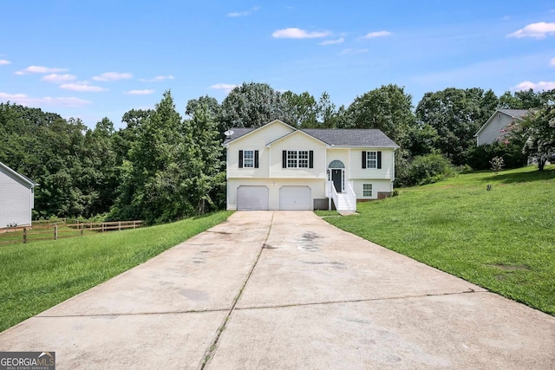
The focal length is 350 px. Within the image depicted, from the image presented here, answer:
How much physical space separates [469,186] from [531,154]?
573cm

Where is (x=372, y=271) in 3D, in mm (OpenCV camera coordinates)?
(1913, 1747, 6988)

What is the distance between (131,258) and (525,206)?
12714 millimetres

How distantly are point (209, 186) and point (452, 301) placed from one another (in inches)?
839

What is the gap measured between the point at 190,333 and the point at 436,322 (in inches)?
118

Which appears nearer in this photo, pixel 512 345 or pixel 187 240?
pixel 512 345

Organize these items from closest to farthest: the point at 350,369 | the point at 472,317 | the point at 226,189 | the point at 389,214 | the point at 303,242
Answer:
the point at 350,369 → the point at 472,317 → the point at 303,242 → the point at 389,214 → the point at 226,189

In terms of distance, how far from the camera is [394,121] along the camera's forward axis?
130ft

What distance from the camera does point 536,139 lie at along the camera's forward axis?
2152 cm

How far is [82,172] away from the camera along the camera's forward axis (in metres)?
38.9

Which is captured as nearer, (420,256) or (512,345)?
(512,345)

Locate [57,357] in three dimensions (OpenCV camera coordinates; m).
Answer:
(-2.24, 1.76, 3.53)

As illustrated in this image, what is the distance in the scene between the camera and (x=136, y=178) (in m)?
30.5

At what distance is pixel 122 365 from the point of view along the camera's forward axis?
3.33 m

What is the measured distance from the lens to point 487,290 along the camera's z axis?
18.1 feet

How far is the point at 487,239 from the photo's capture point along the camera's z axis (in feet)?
28.4

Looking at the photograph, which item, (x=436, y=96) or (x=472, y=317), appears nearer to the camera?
(x=472, y=317)

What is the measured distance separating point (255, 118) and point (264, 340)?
37442mm

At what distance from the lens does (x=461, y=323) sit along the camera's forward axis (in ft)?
13.9

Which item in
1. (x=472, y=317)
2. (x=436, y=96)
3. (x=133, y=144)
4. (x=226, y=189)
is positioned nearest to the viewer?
(x=472, y=317)

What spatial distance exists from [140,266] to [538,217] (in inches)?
426

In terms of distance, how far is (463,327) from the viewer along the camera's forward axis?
4.14 metres

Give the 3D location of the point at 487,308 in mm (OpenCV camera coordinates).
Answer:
(2871, 1693, 4734)
